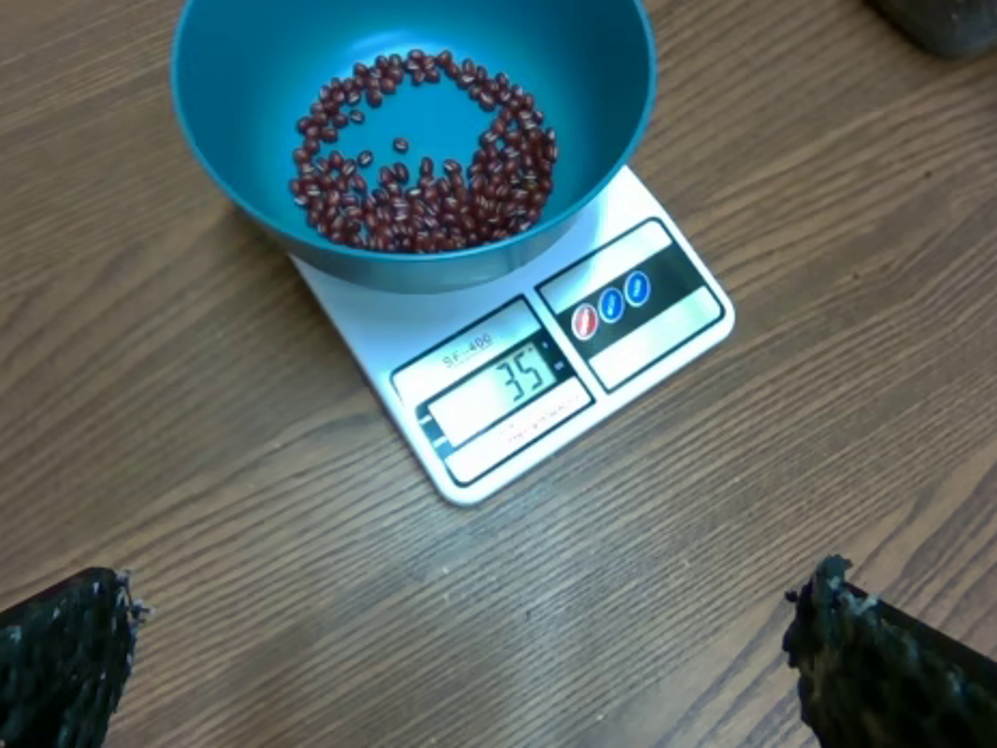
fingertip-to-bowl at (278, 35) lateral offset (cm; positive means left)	8
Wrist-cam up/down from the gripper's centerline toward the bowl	up
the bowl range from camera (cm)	28
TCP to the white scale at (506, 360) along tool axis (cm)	19
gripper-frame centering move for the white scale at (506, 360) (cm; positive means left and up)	-1, -6
